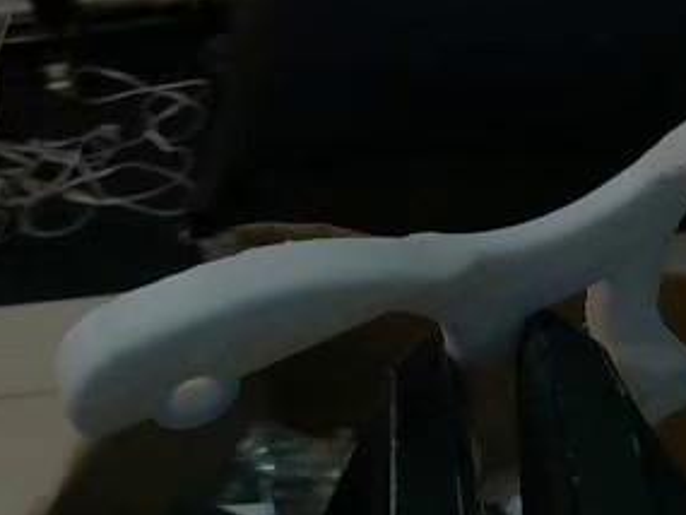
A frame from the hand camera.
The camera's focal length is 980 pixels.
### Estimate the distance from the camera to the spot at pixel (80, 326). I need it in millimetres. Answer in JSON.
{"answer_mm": 89}

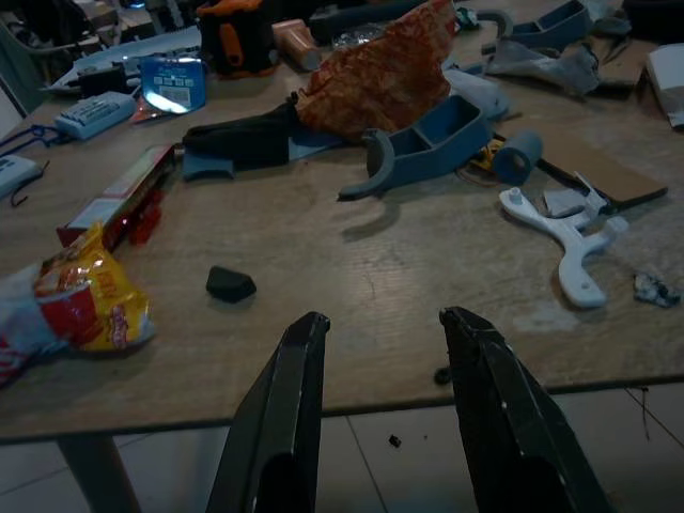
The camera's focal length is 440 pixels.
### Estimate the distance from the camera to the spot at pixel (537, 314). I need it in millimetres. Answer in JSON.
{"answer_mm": 243}

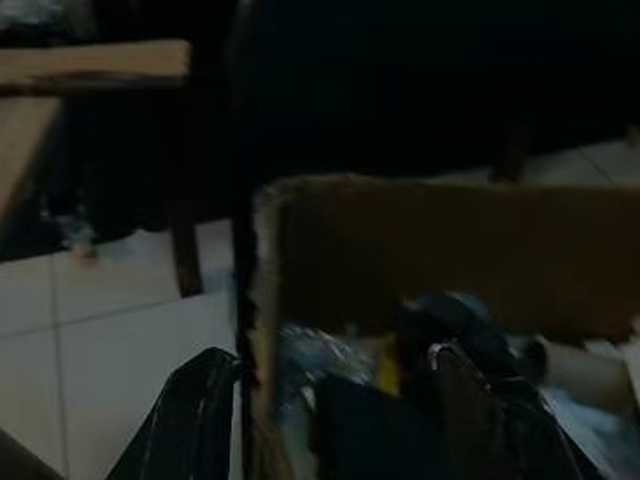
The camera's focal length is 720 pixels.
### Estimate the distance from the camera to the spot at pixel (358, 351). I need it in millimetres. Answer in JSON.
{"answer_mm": 590}

